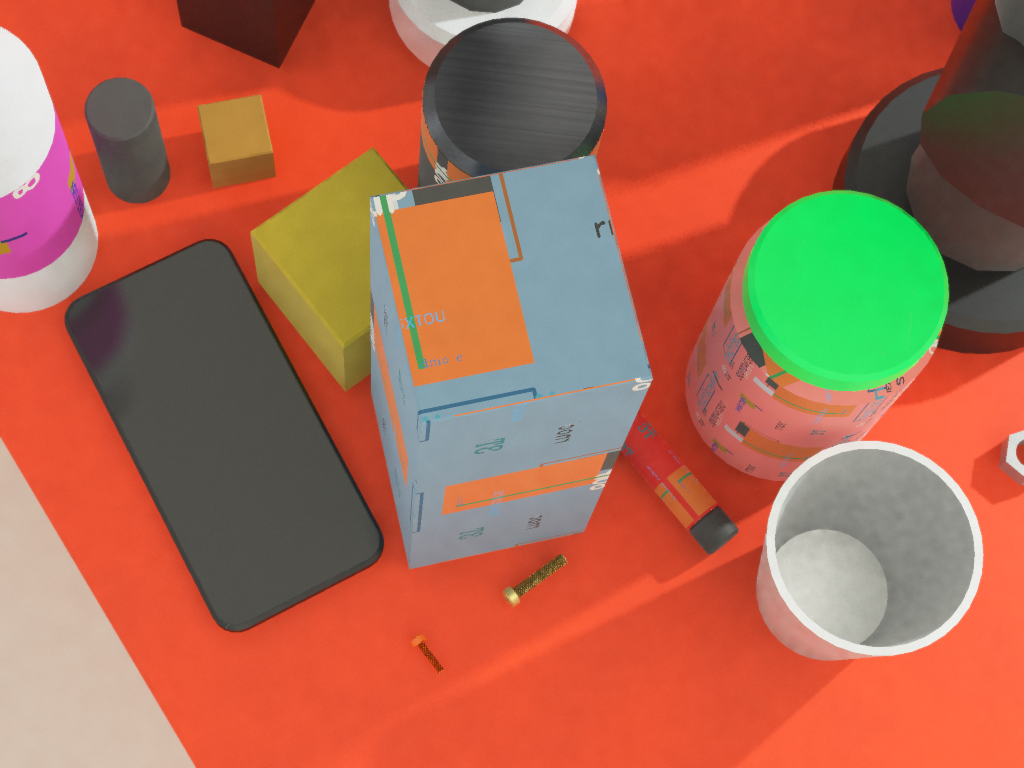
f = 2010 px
From where this photo was taken, how far away is the surface at x=154, y=424?

78.6 cm

From where this photo was taken, how far away is the box located at x=500, y=356?

59.3 cm

From where this photo was taken, how far away is the phone located at x=224, y=435?

78.7 cm

From where this photo was taken, how far away is the surface at x=965, y=325?

79.5 cm

From where this photo was taken, how far away is the cube located at x=237, y=141?

80.4 cm

From where this photo was taken, how far away is the bolt located at x=533, y=580?

78.0 cm

Please report the distance between the lens and the surface at x=666, y=504.

79.1 cm

Find the real distance, not the image one, between the bolt located at x=533, y=580 and the phone located at x=224, y=435.

13.3 cm

